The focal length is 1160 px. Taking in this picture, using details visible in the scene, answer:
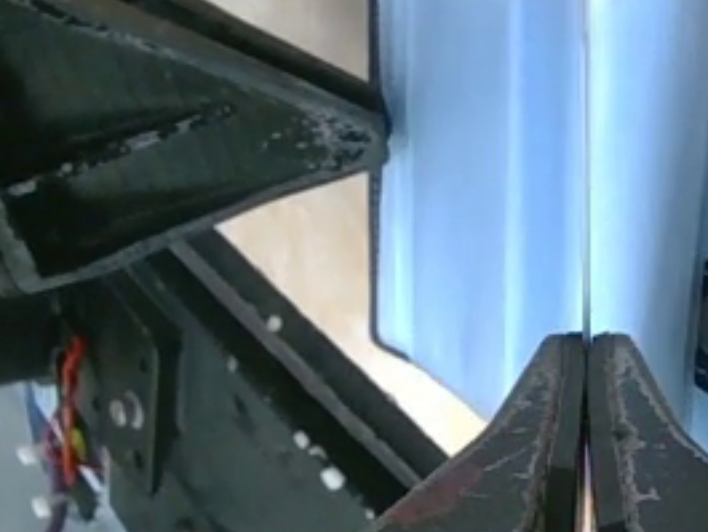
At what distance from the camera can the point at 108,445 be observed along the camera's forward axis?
0.478 metres

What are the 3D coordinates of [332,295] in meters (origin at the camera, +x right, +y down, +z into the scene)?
(-0.004, 0.008, 0.333)

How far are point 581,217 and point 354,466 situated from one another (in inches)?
6.04

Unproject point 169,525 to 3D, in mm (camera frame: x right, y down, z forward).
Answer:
(-62, 92, 443)

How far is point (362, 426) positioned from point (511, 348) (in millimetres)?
111

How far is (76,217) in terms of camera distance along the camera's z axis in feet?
0.889

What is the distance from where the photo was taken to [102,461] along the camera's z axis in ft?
1.631

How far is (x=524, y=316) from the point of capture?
9.15 inches

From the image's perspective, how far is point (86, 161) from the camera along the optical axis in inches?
10.22

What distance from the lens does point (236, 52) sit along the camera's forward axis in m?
0.256

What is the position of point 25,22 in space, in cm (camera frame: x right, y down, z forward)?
(-6.4, -4.9, 25.0)

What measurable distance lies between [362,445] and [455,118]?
127 millimetres

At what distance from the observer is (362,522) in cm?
33.8

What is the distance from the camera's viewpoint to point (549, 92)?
216mm

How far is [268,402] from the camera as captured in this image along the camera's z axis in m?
0.377
